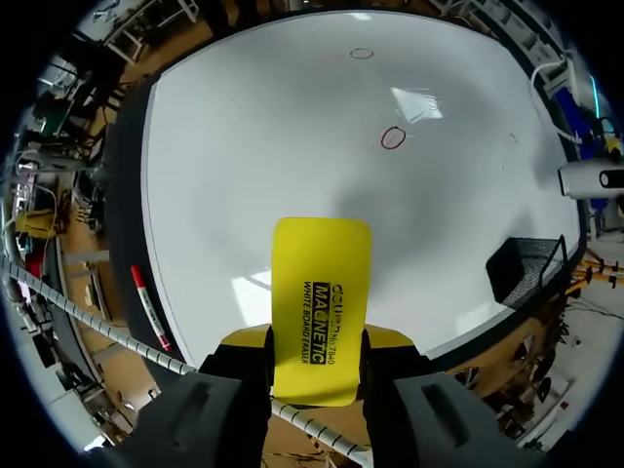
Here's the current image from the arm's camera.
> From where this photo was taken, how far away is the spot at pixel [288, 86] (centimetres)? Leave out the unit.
20.8
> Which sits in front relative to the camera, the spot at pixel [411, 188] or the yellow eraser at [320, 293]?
yellow eraser at [320, 293]
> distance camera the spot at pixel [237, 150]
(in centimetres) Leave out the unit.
21.3
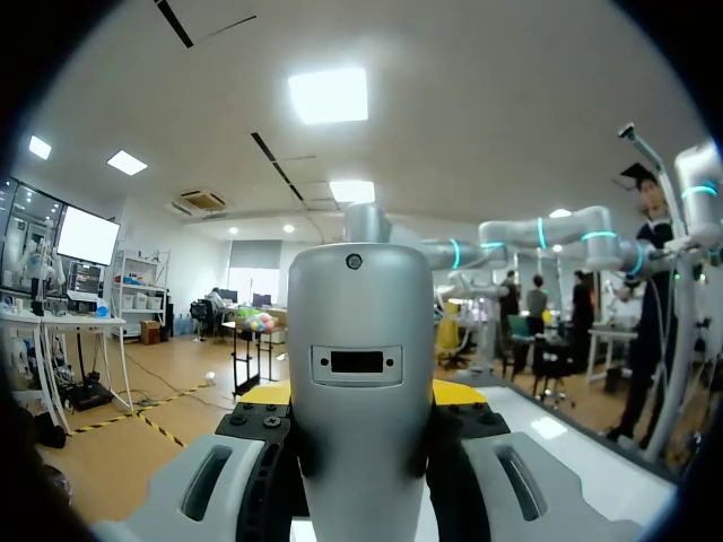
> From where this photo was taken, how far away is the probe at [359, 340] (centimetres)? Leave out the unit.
6.7
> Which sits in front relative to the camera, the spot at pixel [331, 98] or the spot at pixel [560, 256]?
spot at pixel [331, 98]
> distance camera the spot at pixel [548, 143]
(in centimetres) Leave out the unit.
163.6
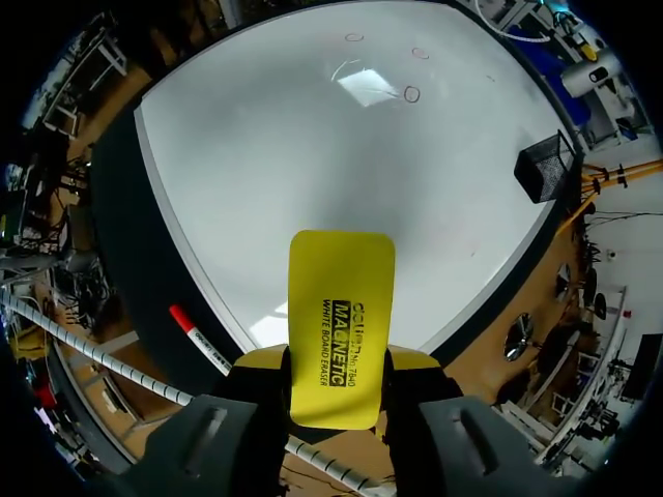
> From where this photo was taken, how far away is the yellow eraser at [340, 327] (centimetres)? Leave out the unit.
9.2
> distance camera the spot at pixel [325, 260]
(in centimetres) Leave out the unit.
9.7
